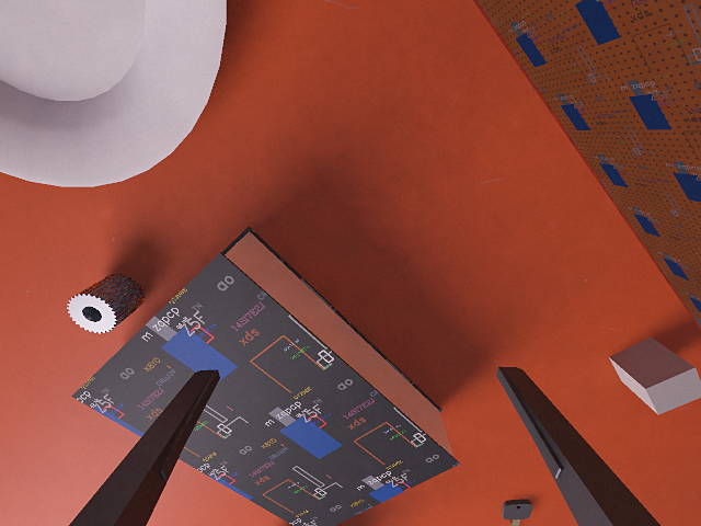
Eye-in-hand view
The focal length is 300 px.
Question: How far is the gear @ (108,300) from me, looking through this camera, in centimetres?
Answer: 14.3

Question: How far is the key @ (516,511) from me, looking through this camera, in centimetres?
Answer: 24.1

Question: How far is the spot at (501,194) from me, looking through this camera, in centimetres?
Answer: 14.1

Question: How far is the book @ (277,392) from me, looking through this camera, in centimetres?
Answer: 14.5

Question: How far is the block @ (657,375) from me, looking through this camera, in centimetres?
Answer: 15.9

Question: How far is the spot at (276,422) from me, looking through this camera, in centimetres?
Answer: 15.3

